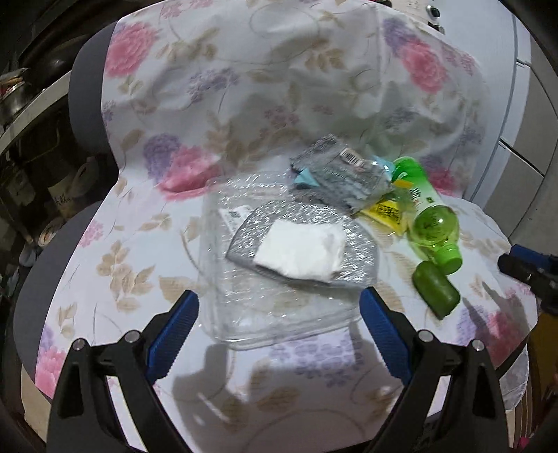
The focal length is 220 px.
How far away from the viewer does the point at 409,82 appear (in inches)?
9.34

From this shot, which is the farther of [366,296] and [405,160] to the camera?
[405,160]

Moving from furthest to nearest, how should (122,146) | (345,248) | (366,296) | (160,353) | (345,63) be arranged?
(122,146) → (345,63) → (345,248) → (366,296) → (160,353)

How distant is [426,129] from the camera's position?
0.287m

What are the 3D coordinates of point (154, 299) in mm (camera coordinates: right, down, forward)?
(-116, 60, 171)

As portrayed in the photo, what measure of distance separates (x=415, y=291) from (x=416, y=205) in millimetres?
103

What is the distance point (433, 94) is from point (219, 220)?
41.7 centimetres

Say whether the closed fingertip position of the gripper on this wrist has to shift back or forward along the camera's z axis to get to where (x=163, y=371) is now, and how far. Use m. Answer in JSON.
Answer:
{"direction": "back", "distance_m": 0.067}

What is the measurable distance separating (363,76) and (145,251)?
15.02 inches

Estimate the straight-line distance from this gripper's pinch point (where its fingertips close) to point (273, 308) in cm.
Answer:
4.2

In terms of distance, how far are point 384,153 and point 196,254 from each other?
13.50 inches

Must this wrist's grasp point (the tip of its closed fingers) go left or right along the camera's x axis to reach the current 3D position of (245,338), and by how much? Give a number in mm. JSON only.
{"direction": "left", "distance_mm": 24}

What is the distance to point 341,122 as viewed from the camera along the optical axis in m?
0.289

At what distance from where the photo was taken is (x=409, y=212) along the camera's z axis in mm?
227

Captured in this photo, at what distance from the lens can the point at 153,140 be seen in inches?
10.68

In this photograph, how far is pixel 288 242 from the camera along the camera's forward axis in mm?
182

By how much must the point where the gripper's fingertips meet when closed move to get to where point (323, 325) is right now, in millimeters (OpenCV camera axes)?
(35, 35, 24)

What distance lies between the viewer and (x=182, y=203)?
28.6cm

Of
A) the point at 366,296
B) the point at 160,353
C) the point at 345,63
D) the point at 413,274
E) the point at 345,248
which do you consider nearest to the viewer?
the point at 160,353

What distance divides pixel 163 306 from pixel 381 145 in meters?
0.390

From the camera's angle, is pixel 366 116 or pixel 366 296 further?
pixel 366 116

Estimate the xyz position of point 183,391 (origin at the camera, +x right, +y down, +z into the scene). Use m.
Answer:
(-0.069, 0.114, 0.114)

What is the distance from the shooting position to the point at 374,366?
0.130 meters

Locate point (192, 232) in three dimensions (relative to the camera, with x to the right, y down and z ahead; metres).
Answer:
(-0.100, -0.003, 0.236)

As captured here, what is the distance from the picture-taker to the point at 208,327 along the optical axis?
0.153 meters

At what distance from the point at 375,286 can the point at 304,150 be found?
23.3 centimetres

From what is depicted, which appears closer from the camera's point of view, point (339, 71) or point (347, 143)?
point (339, 71)
